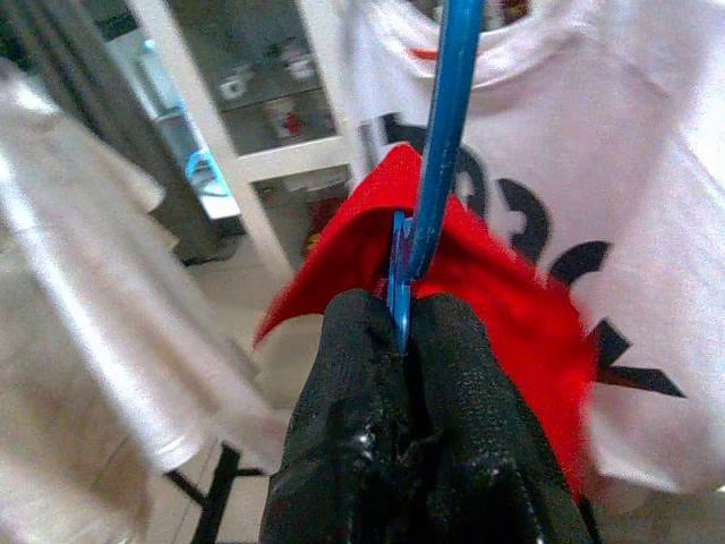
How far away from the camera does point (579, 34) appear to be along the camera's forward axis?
266 mm

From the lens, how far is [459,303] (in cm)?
8.4

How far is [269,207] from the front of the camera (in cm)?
112.7

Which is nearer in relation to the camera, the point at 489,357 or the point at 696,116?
the point at 489,357

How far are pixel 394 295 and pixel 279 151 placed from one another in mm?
943

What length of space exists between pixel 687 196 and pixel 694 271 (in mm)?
50

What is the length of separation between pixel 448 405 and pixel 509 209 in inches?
13.43

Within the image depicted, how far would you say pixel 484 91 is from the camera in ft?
1.113

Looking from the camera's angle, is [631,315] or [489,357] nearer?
[489,357]

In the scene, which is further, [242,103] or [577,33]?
[242,103]

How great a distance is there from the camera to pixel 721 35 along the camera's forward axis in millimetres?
221

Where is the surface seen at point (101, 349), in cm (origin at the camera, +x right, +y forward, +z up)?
(-18.5, 32.1, -5.9)

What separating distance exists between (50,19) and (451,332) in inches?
55.43

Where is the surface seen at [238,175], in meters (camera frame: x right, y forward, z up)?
(-0.281, 1.030, 0.207)

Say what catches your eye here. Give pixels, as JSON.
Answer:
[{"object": "blue hanger", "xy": [436, 170]}]

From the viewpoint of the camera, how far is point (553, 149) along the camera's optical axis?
32.6cm

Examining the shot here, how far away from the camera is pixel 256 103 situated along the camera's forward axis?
0.974 m

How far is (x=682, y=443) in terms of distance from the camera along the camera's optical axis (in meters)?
0.323
